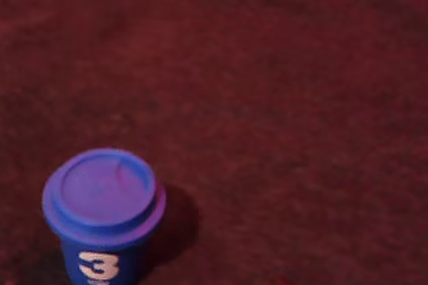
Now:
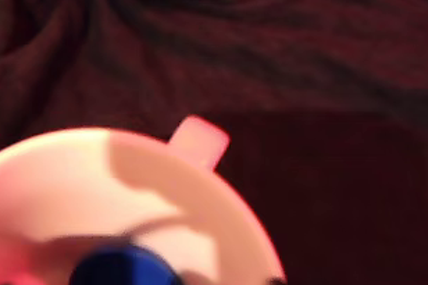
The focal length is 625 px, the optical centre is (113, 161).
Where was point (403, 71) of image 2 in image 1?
out of view
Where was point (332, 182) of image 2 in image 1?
out of view
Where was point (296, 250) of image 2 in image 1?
out of view
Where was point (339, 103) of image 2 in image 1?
out of view
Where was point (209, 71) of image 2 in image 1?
out of view
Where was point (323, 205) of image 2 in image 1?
out of view
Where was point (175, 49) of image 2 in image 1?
out of view
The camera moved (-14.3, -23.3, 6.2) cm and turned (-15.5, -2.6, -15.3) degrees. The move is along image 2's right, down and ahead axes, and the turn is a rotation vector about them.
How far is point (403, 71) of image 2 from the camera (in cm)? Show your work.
Same point in image 1: out of view, so can't triangulate
Depth ~ 25.5 cm
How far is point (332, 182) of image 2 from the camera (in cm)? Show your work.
Same point in image 1: out of view, so can't triangulate
Depth ~ 24.7 cm
